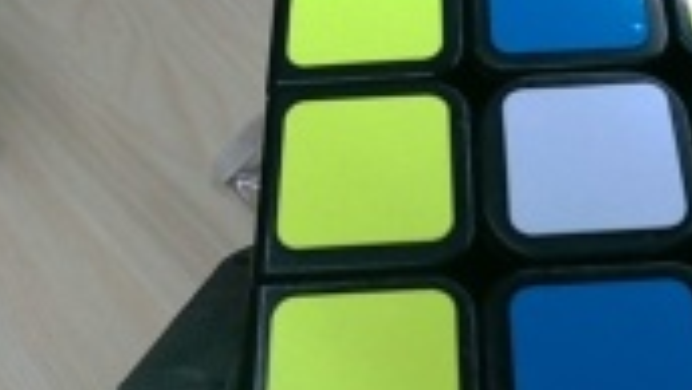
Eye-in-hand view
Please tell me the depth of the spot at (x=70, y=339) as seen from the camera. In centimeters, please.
~33.4 cm
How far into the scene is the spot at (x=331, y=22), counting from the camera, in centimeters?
~8.6 cm
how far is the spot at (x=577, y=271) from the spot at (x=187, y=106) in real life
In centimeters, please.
~34.6 cm
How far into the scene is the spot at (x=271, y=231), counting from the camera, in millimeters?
~76 mm
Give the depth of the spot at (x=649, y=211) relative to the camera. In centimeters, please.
~7.1 cm
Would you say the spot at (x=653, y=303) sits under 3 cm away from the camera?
No
